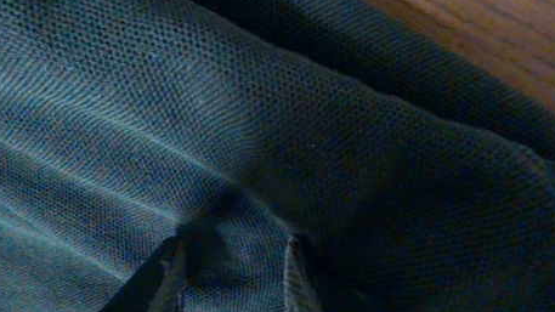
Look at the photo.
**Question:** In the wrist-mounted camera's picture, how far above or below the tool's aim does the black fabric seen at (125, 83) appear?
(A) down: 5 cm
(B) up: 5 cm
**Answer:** B

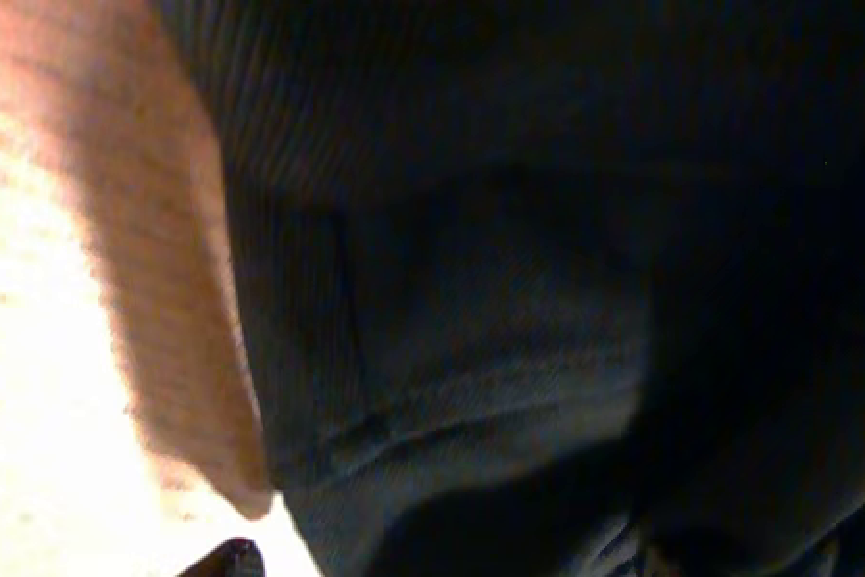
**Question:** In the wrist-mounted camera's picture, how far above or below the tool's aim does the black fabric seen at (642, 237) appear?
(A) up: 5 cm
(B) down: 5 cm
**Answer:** A

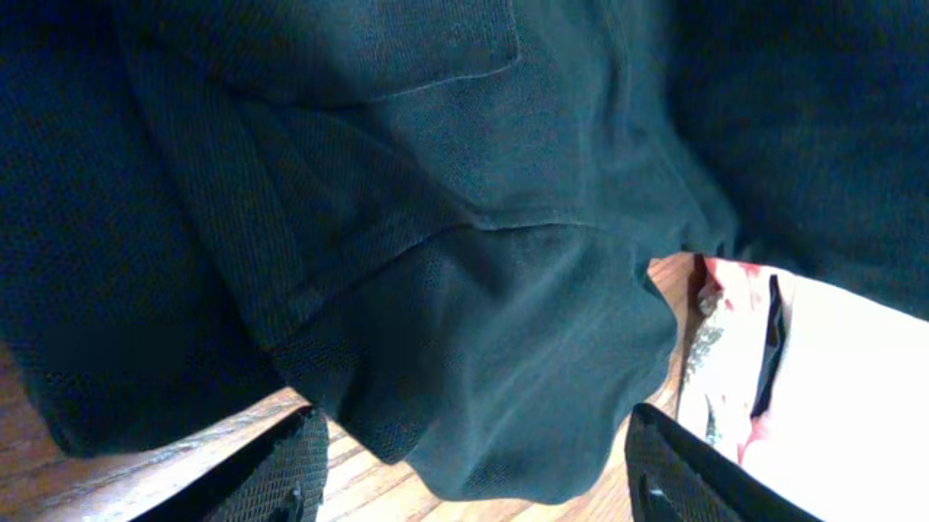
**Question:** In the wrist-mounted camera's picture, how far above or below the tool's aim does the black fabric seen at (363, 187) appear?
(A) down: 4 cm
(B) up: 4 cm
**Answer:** B

